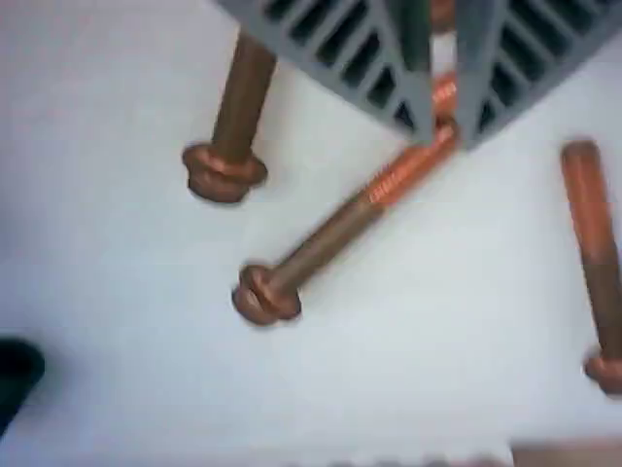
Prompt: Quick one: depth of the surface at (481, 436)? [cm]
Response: The camera is separated from the surface at (481, 436) by 19.0 cm.

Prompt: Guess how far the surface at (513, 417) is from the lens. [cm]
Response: Looking through the camera, the surface at (513, 417) is about 19.4 cm away.

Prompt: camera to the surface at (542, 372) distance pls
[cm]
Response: The camera is separated from the surface at (542, 372) by 20.5 cm.

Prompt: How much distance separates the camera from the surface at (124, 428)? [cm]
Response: From the viewpoint of this photo, the surface at (124, 428) is 19.1 cm away.

